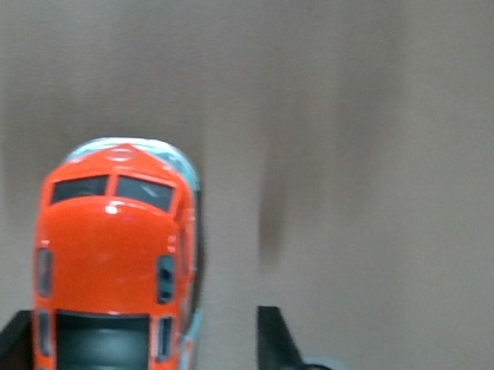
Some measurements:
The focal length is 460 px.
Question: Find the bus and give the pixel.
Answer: <111, 277>

